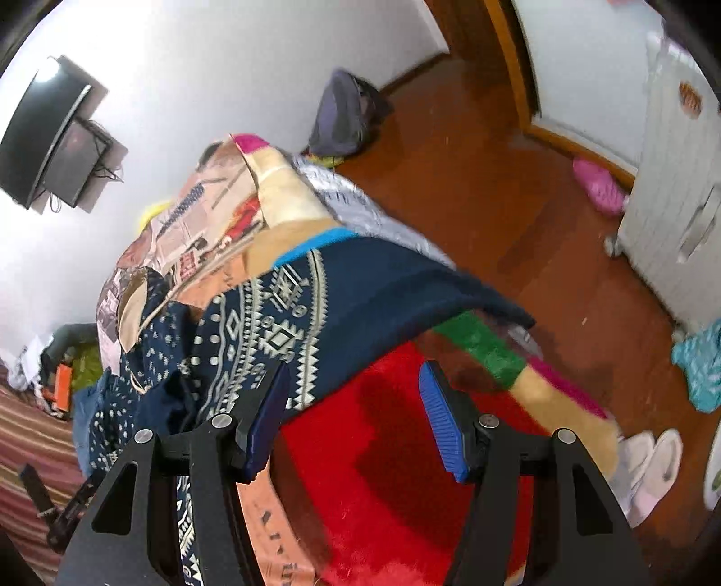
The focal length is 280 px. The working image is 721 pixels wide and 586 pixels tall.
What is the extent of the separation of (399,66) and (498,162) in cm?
112.2

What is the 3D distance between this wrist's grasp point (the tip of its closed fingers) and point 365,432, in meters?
0.044

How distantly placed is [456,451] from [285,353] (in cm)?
15.3

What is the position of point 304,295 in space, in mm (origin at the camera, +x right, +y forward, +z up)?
(-41, 237, 3)

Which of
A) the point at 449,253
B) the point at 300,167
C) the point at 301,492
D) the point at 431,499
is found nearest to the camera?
the point at 431,499

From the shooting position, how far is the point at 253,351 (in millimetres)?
216

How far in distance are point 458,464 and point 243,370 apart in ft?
0.612

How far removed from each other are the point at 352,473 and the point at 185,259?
58.4cm

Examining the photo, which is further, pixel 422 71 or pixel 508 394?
pixel 422 71

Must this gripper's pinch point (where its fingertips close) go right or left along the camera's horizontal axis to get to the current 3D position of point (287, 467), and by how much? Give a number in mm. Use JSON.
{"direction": "left", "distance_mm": 42}

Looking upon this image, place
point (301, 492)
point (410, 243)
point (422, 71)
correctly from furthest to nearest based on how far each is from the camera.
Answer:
point (422, 71) → point (410, 243) → point (301, 492)

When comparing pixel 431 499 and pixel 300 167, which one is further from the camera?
pixel 300 167

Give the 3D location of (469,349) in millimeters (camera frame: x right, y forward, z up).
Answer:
(75, 164, -32)

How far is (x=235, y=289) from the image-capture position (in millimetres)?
255

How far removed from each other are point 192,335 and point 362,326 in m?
0.172

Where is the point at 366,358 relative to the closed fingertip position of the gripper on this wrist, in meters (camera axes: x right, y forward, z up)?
(0.007, 0.042, -0.001)

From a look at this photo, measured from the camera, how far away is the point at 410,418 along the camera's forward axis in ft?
0.475

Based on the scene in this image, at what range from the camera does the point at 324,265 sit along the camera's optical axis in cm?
25.4

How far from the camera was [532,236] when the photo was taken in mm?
668

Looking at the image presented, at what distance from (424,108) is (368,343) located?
1.461 meters

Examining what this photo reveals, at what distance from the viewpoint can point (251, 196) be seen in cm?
54.9

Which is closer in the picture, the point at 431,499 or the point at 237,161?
the point at 431,499

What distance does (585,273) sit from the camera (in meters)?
0.550

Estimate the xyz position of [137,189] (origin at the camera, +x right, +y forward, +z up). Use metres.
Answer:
(-1.132, 1.051, 0.577)

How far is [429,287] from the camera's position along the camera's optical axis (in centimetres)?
21.2

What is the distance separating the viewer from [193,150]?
1113mm

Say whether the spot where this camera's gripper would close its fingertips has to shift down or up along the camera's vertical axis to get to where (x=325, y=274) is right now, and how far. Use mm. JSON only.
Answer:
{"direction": "up", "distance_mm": 58}
